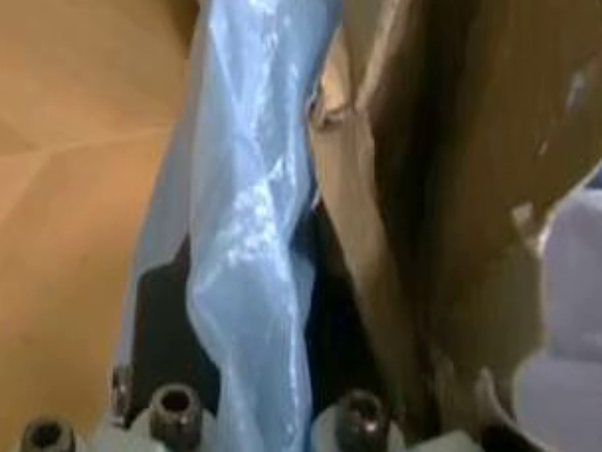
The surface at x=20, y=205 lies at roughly 51 centimeters from the camera.
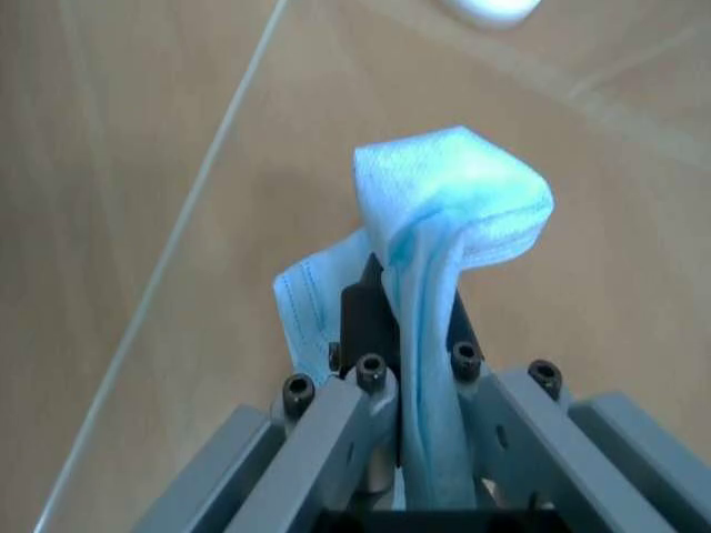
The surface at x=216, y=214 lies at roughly 19 centimeters from the camera.
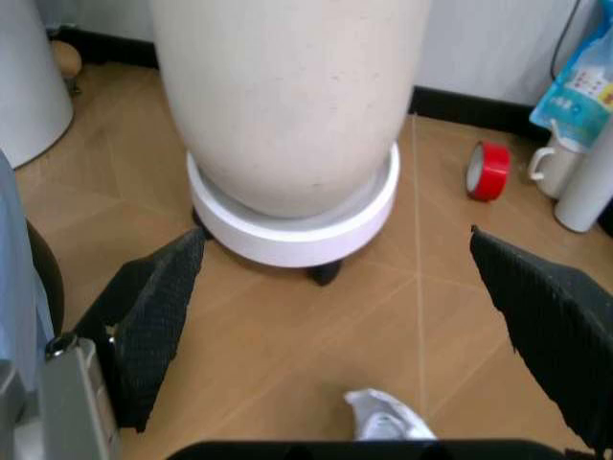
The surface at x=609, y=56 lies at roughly 60 centimeters from the camera.
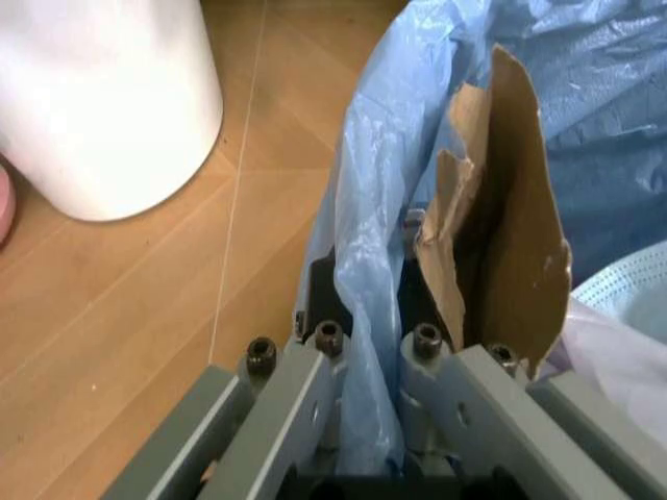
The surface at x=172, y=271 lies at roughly 51 centimeters from the camera.
